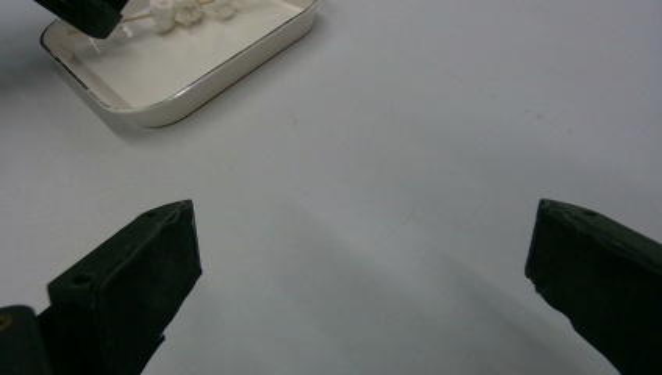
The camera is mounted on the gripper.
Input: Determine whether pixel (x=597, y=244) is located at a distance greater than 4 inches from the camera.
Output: No.
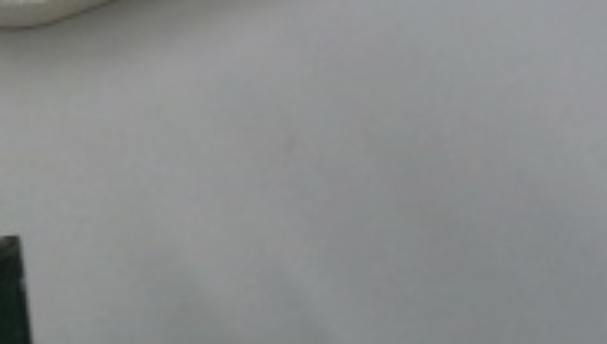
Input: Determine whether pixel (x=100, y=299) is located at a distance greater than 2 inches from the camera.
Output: Yes.
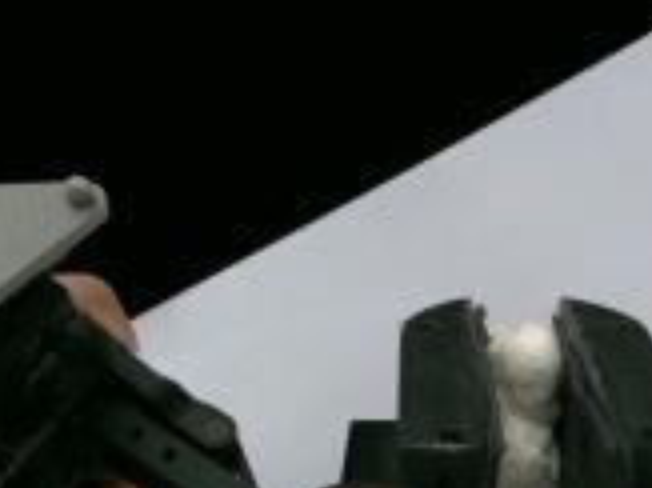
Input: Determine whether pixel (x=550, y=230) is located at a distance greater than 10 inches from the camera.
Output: Yes.
